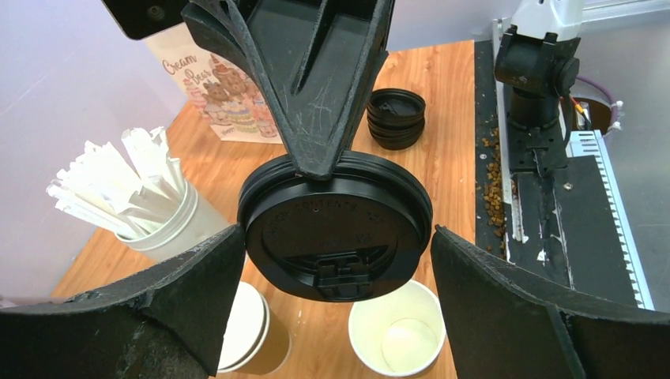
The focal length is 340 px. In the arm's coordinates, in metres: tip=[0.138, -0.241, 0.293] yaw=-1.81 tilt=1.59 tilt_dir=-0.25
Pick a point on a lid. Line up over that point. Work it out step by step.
Lid: pixel (338, 230)
Spot straight below the gripper: (337, 232)
Error right in the picture ≈ 0.003 m
Error up in the picture ≈ -0.005 m
Picture right, in the arm's axes = (cos(yaw), sin(yaw)) = (cos(-1.81), sin(-1.81)) = (-0.237, -0.972)
Picture up, in the arm's axes = (-sin(yaw), cos(yaw)) = (0.972, -0.237)
Move = error right · picture right + error up · picture up = 0.003 · (-0.237, -0.972) + (-0.005) · (0.972, -0.237) = (-0.006, -0.002) m
New position = tip + move = (0.138, -0.241) + (-0.006, -0.002) = (0.132, -0.243) m
Length of the move = √((-0.006)² + (-0.002)²) = 0.006 m
Lined up to begin with (within 0.02 m)? 0.006 < 0.02, so yes
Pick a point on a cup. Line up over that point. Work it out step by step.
Cup: pixel (397, 323)
Spot straight below the gripper: (337, 232)
Error right in the picture ≈ -0.022 m (measured parallel to the ground, though from here the point appears right of the landing spot)
Error up in the picture ≈ 0.052 m (measured parallel to the ground, though from here the point appears below the landing spot)
Picture right, in the arm's axes = (cos(yaw), sin(yaw)) = (cos(-1.81), sin(-1.81)) = (-0.237, -0.972)
Picture up, in the arm's axes = (-sin(yaw), cos(yaw)) = (0.972, -0.237)
Move = error right · picture right + error up · picture up = -0.022 · (-0.237, -0.972) + 0.052 · (0.972, -0.237) = (0.056, 0.009) m
New position = tip + move = (0.138, -0.241) + (0.056, 0.009) = (0.194, -0.232) m
Length of the move = √(0.056² + 0.009²) = 0.057 m
Lined up to begin with (within 0.02 m)? 0.057 ≥ 0.02, so no
